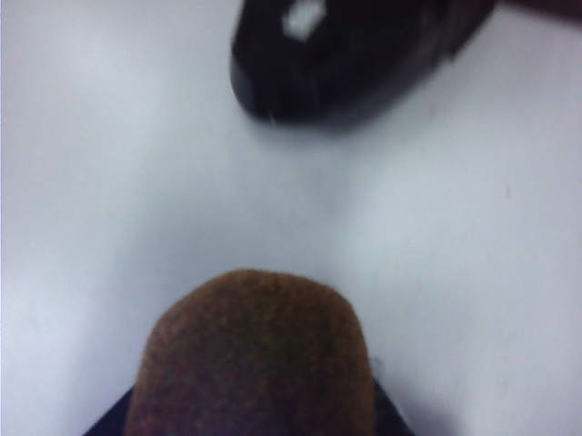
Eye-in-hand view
Operator: What distance is pixel (443,241) from the camera at in centimeters? A rough figure will do. Answer in JSON.
Robot: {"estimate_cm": 14}
Operator: what is distance of pixel (21,295) to the camera
Report lengths in centimeters. A rough figure will do. Answer in JSON.
Robot: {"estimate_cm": 15}
Operator: Is pixel (3,135) less than 26 cm out from the lens? Answer in JSON.
Robot: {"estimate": true}
Operator: Find the depth of pixel (410,266). Report lengths in centimeters. A rough figure will do. Answer in JSON.
Robot: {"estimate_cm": 14}
